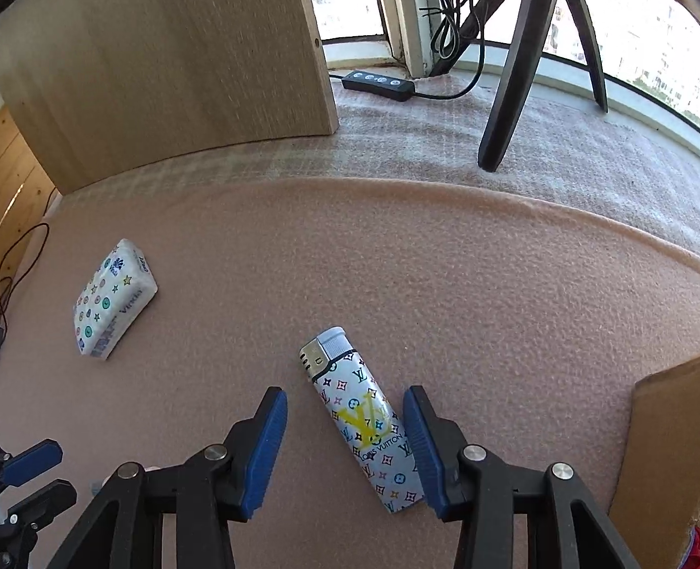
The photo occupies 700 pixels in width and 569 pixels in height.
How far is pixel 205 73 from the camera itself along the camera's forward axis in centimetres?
17.7

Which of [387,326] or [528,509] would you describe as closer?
[528,509]

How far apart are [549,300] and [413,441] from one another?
9.3 centimetres

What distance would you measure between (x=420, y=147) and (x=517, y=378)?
0.152 m

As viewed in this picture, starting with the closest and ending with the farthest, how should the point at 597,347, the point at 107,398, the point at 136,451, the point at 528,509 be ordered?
the point at 528,509
the point at 597,347
the point at 136,451
the point at 107,398

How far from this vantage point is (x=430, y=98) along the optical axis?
21.1cm

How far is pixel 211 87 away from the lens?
0.189 metres

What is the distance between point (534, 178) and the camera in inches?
6.35

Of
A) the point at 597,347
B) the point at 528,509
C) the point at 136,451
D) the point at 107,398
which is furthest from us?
the point at 107,398

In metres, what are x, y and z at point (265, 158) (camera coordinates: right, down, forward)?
(-0.064, -0.098, 0.216)

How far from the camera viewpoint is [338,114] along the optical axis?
0.722 feet

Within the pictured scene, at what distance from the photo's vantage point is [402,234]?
15.7cm

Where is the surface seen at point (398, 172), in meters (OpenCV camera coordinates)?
(0.030, -0.070, 0.179)

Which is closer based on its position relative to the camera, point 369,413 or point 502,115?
point 369,413

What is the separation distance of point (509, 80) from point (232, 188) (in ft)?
0.647

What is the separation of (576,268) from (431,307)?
3.32 inches

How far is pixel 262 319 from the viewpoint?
0.151 m

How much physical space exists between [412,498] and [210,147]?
0.299m

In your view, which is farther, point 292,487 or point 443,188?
point 443,188

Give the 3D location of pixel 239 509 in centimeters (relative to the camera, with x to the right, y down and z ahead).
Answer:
(-2.7, 5.4, 5.6)

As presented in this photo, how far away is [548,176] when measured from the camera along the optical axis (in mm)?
161

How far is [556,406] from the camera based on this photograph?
10.4cm

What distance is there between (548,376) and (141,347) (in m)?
0.230
